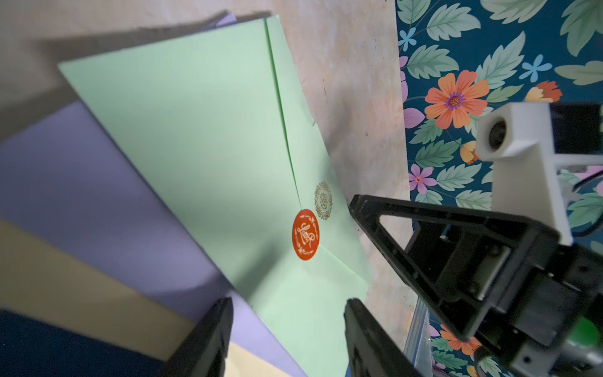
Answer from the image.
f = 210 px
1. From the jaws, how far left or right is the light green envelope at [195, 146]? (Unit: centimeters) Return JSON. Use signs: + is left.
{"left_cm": 4.1}
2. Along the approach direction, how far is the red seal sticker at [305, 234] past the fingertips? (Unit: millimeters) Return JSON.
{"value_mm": 57}
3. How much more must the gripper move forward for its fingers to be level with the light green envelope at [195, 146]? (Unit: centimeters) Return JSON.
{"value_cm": 2.6}
